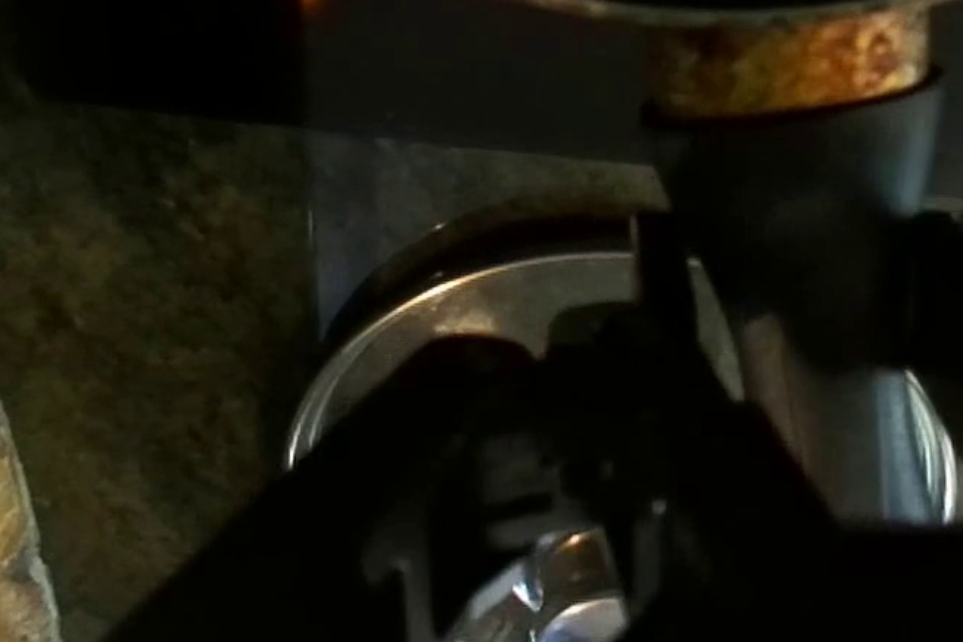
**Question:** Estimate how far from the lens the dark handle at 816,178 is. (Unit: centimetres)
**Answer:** About 14 centimetres from the camera.

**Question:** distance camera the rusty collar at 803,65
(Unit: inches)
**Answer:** Roughly 5 inches.

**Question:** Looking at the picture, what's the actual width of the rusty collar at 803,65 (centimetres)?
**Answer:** 1 centimetre or so.

